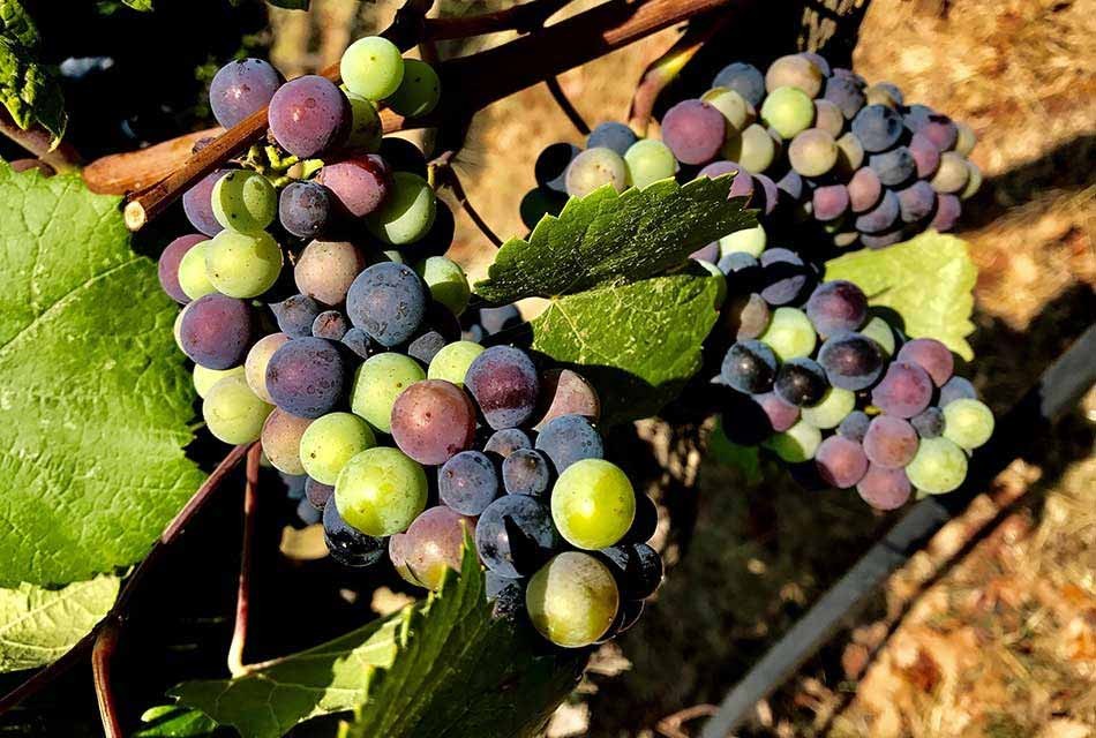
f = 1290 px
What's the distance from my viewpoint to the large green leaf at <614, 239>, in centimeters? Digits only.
21.7
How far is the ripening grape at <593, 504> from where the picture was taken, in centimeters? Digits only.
18.4
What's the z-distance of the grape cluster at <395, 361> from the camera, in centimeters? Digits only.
20.6
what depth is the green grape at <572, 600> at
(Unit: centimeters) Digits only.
18.2
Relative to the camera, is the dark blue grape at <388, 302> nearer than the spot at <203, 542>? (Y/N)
Y
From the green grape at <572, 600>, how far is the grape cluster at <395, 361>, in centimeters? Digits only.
5.0
